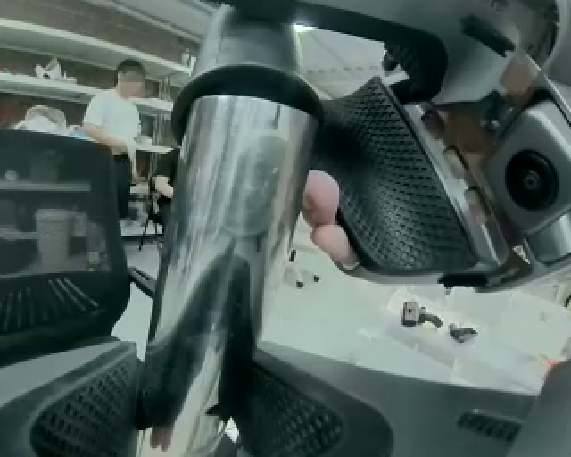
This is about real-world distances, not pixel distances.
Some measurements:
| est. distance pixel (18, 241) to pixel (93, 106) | 1.87 m. |
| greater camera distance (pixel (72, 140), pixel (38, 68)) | Pixel (38, 68). |
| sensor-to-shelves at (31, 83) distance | 1.25 m. |
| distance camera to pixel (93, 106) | 1.63 m. |
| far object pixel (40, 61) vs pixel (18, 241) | Pixel (40, 61). |
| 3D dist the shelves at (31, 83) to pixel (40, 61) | 0.73 m. |
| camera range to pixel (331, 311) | 2.32 m. |
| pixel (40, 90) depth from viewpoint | 1.50 m. |
